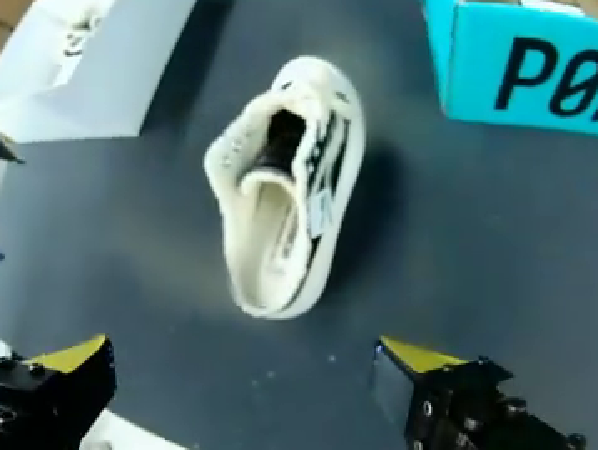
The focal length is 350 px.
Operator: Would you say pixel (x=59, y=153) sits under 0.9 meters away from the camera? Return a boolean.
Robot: true
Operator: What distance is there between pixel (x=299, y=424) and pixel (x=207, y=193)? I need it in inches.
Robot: ~10.3 inches
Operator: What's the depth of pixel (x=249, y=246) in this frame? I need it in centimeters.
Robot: ~30.5 centimeters
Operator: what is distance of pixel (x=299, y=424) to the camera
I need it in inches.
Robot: ~11.4 inches
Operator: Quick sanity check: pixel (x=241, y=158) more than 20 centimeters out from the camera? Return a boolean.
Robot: true
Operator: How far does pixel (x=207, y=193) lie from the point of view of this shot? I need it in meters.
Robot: ~0.384 meters
